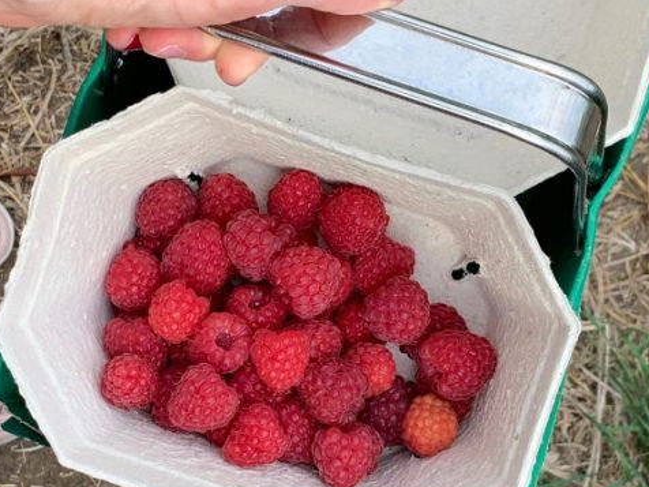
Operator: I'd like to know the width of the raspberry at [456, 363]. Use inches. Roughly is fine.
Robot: Approx. 1 in
